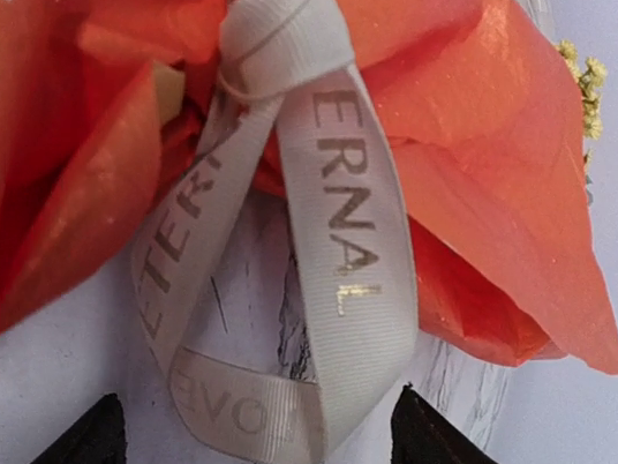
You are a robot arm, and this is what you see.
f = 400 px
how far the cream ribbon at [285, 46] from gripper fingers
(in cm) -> 8.6 cm
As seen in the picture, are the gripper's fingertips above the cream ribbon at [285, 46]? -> no
